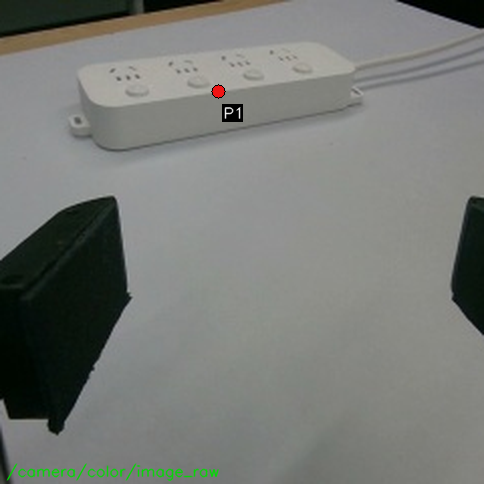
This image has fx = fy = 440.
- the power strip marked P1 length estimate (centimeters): 20
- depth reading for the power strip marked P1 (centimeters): 29
